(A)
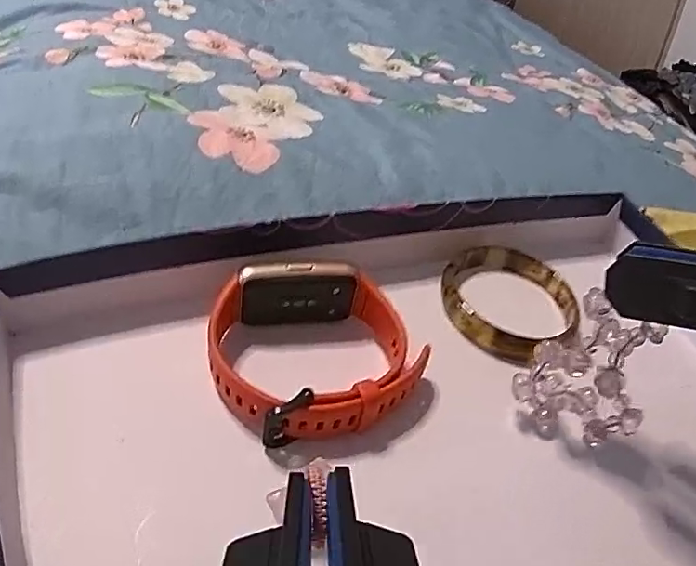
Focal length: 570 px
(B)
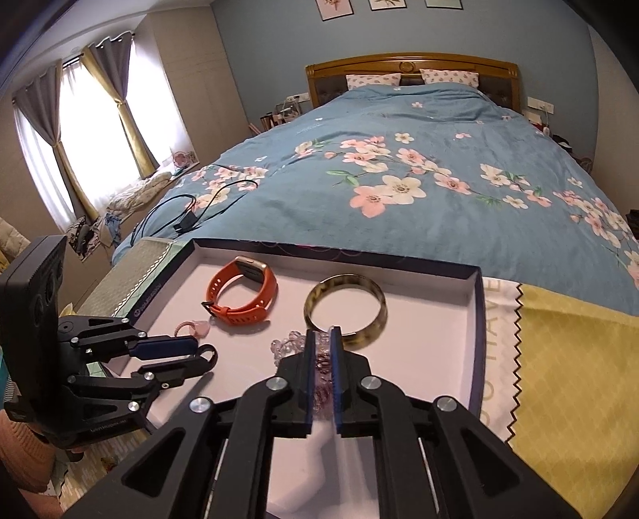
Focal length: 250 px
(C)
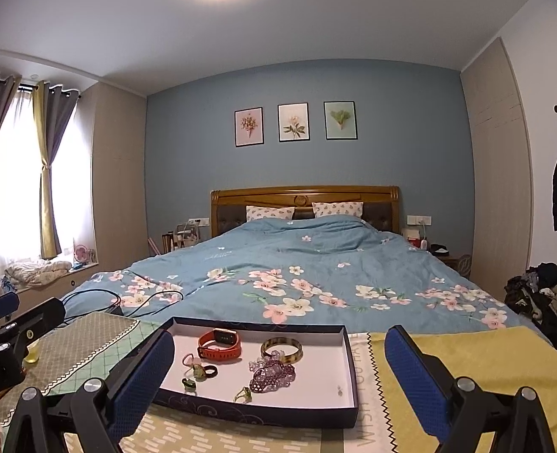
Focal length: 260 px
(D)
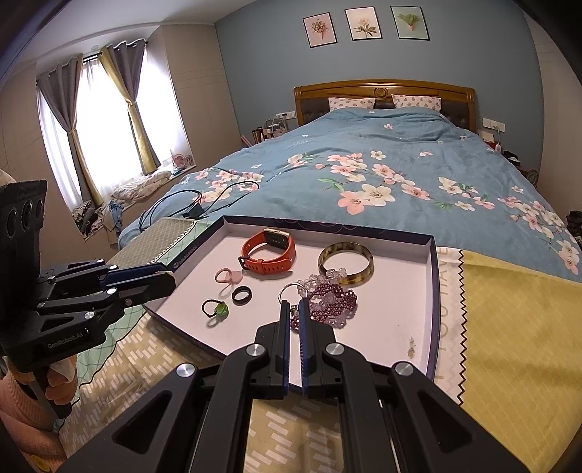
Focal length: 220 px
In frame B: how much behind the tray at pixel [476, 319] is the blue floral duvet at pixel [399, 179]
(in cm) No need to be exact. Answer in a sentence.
Compared with the tray at pixel [476, 319], the blue floral duvet at pixel [399, 179] is farther from the lens by 30 centimetres.
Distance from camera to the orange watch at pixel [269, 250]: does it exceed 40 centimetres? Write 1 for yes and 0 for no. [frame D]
0
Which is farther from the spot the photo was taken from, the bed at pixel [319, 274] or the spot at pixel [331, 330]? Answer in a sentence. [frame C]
In terms of distance to the camera, between the bed at pixel [319, 274] and the spot at pixel [331, 330] the larger belongs to the bed at pixel [319, 274].
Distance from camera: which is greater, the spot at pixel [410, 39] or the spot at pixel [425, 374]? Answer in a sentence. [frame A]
Looking at the spot at pixel [410, 39] and the spot at pixel [425, 374], the one further back is the spot at pixel [410, 39].
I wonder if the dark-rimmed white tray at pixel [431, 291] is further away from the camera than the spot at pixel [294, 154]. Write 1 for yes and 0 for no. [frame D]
0
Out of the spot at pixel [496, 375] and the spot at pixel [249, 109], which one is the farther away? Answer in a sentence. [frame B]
Of the spot at pixel [496, 375] and the spot at pixel [249, 109], the more remote from the camera is the spot at pixel [249, 109].
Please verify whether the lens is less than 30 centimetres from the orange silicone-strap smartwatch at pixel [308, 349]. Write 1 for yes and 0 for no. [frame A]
1
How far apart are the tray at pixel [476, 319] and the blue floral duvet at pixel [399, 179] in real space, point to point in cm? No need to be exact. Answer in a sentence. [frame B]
The vector from the tray at pixel [476, 319] to the blue floral duvet at pixel [399, 179] has a length of 38 centimetres.
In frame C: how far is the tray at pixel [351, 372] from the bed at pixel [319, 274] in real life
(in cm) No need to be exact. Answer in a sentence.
The distance separating the bed at pixel [319, 274] and the tray at pixel [351, 372] is roughly 77 centimetres.
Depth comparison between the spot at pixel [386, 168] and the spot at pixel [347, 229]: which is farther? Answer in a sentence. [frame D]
Of the spot at pixel [386, 168] and the spot at pixel [347, 229], the one with the larger depth is the spot at pixel [386, 168].
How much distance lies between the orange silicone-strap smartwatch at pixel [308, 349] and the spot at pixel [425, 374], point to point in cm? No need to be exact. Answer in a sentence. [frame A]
The distance from the orange silicone-strap smartwatch at pixel [308, 349] to the spot at pixel [425, 374] is 4 centimetres.
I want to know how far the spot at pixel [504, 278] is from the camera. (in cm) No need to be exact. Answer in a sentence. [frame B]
The picture puts the spot at pixel [504, 278] at a depth of 26 centimetres.
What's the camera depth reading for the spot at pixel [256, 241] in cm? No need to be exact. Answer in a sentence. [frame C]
The camera is separated from the spot at pixel [256, 241] by 175 centimetres.
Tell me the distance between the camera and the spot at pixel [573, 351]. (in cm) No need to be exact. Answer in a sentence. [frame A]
The spot at pixel [573, 351] lies at roughly 21 centimetres from the camera.
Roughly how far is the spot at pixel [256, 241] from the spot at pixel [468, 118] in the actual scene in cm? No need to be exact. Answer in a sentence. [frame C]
The distance from the spot at pixel [256, 241] to the spot at pixel [468, 118] is 249 centimetres.
